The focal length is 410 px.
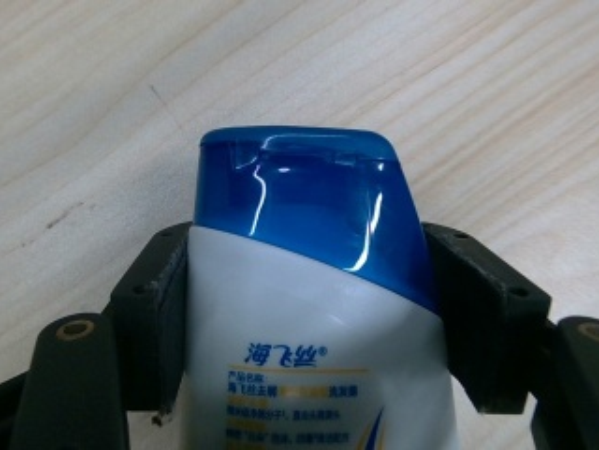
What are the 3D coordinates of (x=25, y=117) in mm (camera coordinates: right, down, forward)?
(-82, -32, 115)

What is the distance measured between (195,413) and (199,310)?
1.8 cm

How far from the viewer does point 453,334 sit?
0.271 feet

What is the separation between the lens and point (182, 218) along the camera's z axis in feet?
0.38

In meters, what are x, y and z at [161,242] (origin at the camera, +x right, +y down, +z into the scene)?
(-0.029, 0.004, 0.084)

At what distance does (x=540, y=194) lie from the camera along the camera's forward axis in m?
0.12

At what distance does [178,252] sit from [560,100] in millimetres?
120

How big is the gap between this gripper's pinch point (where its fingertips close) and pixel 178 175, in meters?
0.04

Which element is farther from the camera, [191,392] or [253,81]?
[253,81]

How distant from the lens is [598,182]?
0.408 feet

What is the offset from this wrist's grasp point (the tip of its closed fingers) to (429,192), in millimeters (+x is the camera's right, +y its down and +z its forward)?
(35, -16, 8)

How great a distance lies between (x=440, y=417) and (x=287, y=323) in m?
0.04

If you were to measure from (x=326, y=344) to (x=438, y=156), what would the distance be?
0.08 meters

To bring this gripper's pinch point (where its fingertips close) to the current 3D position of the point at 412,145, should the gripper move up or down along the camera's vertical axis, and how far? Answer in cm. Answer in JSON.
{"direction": "up", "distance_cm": 3.0}

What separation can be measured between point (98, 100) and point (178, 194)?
0.04 meters

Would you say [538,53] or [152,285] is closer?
[152,285]

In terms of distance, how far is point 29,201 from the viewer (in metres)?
0.11

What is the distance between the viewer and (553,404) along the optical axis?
0.218 ft

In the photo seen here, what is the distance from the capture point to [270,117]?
12.0 cm

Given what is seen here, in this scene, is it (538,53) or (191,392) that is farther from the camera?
(538,53)

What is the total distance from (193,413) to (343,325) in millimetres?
31

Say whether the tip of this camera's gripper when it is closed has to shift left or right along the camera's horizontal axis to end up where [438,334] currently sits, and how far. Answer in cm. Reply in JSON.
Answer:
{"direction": "right", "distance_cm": 2.4}

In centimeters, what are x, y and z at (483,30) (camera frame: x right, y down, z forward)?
(5.6, -5.9, 12.7)

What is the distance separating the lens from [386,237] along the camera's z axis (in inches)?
2.94

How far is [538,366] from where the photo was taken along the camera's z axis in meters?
0.07
